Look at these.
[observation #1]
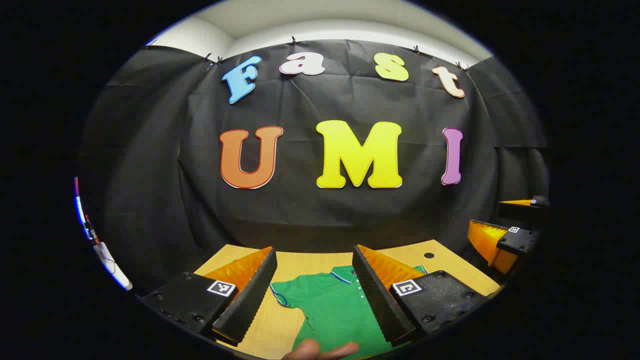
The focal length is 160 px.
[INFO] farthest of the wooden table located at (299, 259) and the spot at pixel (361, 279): wooden table located at (299, 259)
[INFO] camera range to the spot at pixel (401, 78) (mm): 546
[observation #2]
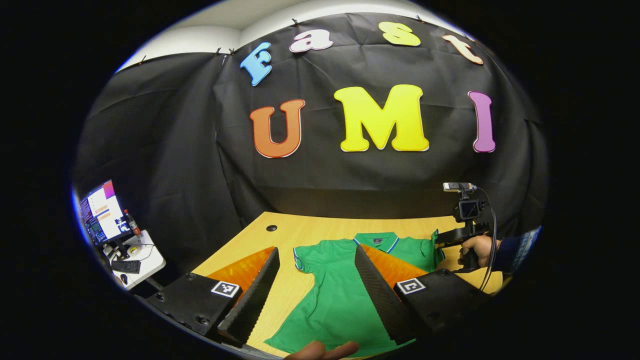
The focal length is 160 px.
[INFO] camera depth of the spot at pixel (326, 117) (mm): 595
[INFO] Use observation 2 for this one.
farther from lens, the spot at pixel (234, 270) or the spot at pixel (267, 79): spot at pixel (267, 79)
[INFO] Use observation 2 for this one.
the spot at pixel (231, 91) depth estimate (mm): 681
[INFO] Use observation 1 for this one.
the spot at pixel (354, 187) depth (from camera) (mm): 602
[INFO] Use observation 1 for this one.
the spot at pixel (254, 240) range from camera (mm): 646
